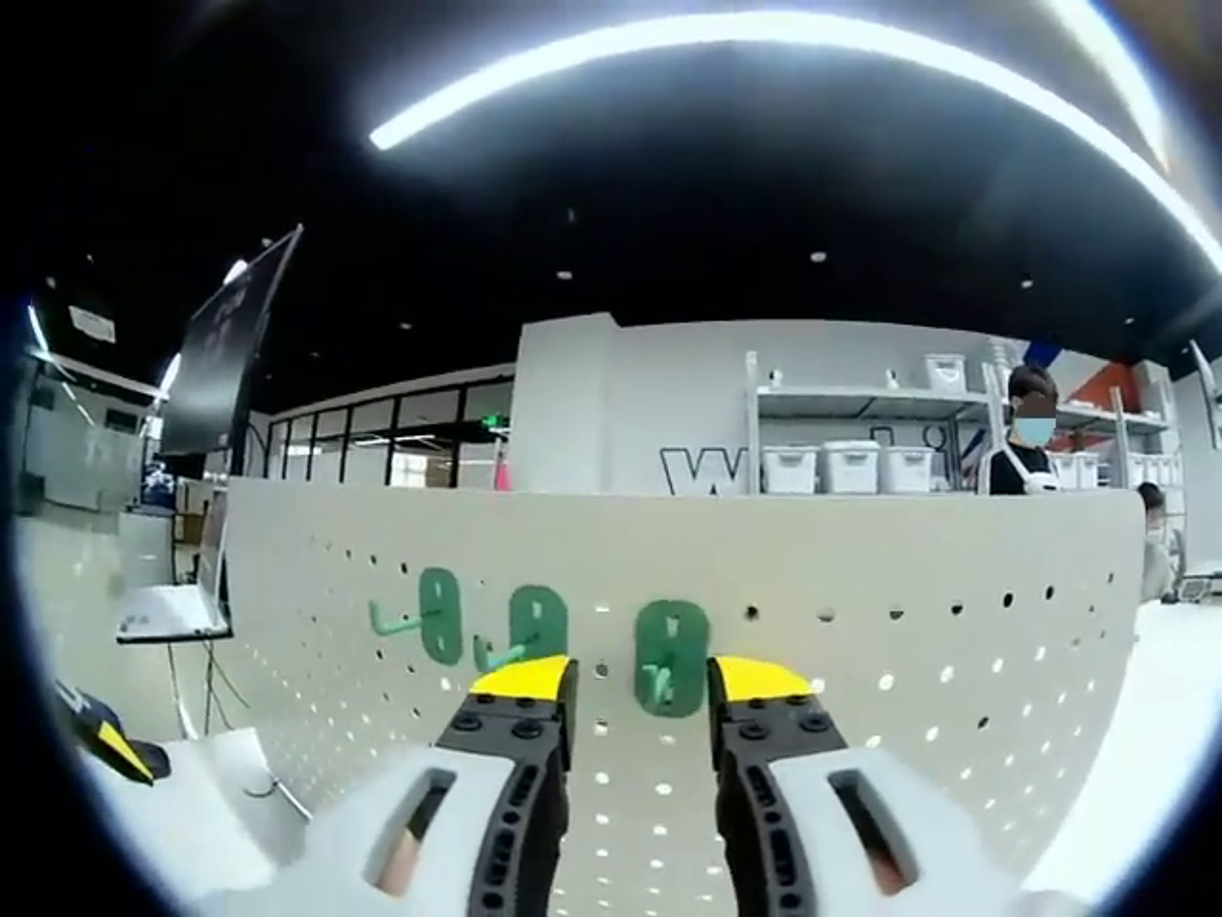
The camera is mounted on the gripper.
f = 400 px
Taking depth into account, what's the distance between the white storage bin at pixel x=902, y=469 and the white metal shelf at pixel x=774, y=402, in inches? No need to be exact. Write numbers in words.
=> Thirty-two inches.
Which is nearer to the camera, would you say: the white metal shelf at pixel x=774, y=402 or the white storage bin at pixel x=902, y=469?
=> The white storage bin.
